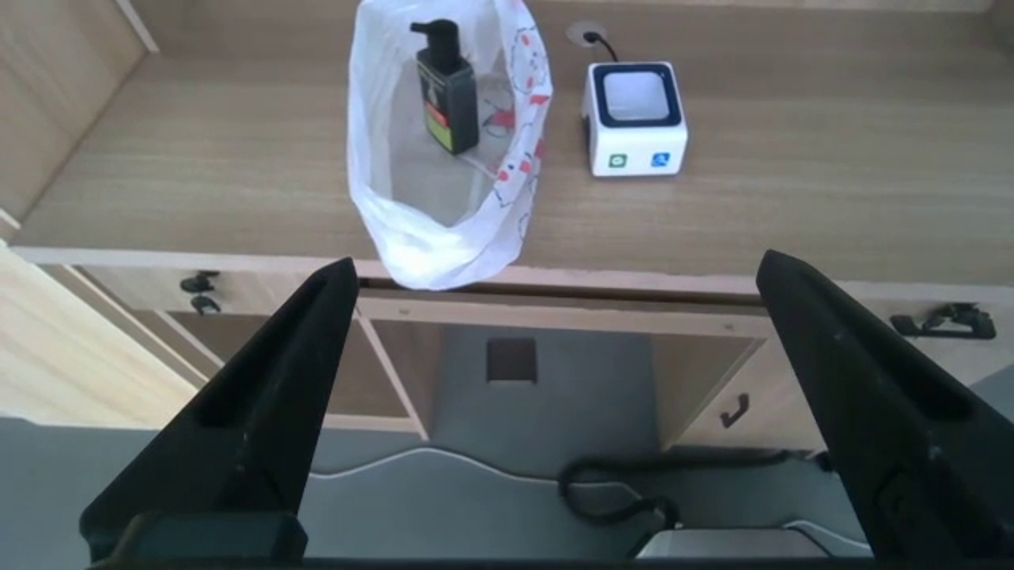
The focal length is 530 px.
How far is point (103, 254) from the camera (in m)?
0.516
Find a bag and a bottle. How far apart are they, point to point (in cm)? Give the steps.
Bag: at (441, 203), depth ≈ 53.4 cm
Bottle: at (446, 70), depth ≈ 50.2 cm
Difference in the image plane ≈ 12.3 cm
Depth difference = 53.4 - 50.2 = 3.2 cm
Total distance = √(difference in the image plane² + depth difference²) = √(12.3² + 3.2²) = 12.7 cm
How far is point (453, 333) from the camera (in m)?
1.267
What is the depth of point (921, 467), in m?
0.077
